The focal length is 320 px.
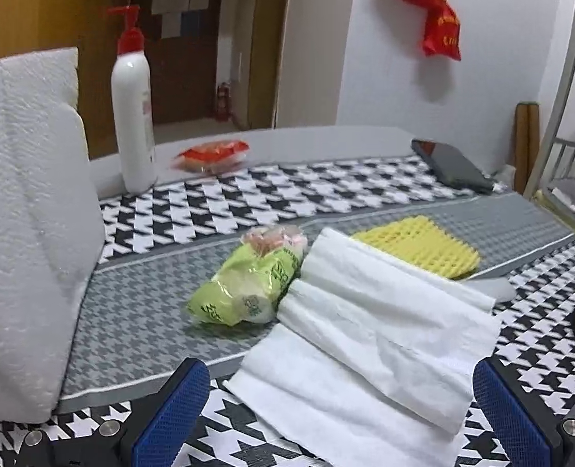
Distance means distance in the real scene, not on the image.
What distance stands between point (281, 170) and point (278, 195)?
0.062 metres

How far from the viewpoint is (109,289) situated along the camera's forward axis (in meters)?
0.198

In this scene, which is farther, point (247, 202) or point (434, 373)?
point (247, 202)

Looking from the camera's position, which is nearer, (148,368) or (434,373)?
(434,373)

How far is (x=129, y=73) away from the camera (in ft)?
0.823

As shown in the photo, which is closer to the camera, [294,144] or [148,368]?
[148,368]

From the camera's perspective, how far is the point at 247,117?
9.079 feet

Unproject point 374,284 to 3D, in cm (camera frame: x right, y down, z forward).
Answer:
(4.5, 2.6, 15.9)

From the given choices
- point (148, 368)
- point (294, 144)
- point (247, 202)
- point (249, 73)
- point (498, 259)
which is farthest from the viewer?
point (249, 73)

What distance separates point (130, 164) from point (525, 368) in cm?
37.4

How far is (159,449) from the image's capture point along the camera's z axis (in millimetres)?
69

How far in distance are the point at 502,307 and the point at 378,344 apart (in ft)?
0.374

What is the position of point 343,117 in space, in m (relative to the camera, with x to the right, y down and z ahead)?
(0.231, -0.516, 1.333)

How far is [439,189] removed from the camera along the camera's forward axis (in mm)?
347

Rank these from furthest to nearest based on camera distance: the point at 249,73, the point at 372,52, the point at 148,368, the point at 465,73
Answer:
1. the point at 249,73
2. the point at 465,73
3. the point at 372,52
4. the point at 148,368

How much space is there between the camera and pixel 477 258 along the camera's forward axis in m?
0.216

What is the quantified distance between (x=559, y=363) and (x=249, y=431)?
0.647 ft

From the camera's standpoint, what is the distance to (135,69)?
0.254 meters

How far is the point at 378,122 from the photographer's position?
139.9 centimetres

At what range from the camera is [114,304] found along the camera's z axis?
18.7 centimetres

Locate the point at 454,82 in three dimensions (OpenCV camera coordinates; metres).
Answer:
(0.837, -0.829, 1.383)

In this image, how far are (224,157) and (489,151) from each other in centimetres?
202.4

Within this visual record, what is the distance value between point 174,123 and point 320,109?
264.6 cm
